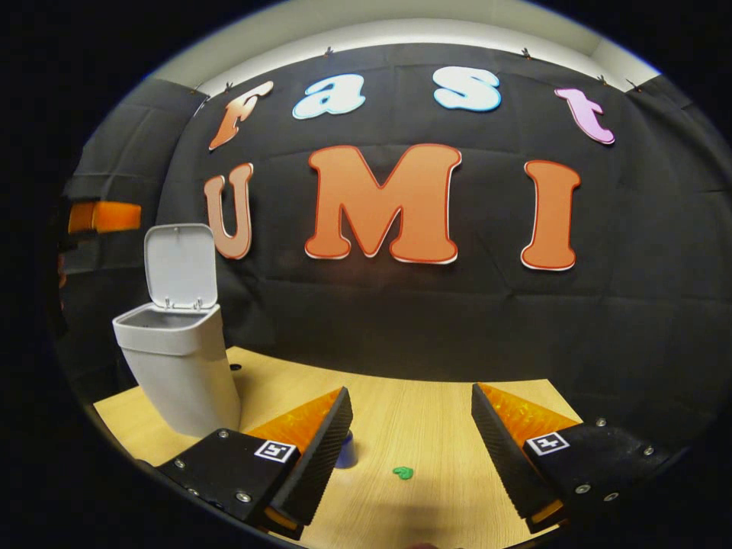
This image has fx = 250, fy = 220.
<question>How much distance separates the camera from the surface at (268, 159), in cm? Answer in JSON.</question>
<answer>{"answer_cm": 60.4}</answer>
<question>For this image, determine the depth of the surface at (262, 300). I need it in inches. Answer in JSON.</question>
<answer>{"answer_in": 26.6}</answer>
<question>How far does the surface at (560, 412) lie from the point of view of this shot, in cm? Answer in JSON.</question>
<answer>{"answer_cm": 34.7}</answer>
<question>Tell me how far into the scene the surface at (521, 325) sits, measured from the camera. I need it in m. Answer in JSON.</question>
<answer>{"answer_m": 0.500}</answer>
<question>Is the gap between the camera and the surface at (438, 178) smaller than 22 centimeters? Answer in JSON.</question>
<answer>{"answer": false}</answer>
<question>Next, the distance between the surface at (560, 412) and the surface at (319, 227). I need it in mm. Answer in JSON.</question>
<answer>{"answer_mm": 779}</answer>
